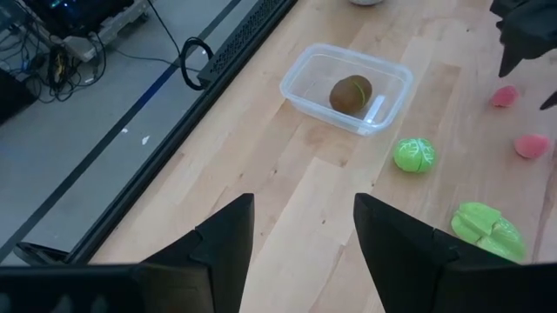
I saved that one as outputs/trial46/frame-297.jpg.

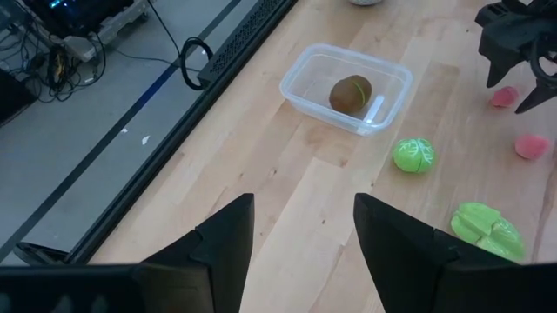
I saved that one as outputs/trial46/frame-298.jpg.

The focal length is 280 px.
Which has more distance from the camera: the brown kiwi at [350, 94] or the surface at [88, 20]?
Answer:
the surface at [88, 20]
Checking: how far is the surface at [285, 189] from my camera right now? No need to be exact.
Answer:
40 cm
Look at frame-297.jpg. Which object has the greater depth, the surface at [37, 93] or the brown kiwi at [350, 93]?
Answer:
the surface at [37, 93]
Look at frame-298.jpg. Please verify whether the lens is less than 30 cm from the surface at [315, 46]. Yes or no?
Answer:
no
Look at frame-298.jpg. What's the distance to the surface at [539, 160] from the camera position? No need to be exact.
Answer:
37 cm
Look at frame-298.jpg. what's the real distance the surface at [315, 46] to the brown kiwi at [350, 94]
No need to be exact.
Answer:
11 cm
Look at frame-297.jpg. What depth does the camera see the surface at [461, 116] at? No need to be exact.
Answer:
41 cm
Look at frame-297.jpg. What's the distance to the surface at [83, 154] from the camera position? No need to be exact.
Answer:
158 cm
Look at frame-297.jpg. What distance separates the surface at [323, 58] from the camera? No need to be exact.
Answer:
46 cm
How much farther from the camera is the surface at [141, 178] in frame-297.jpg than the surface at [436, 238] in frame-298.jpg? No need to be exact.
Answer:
36 cm
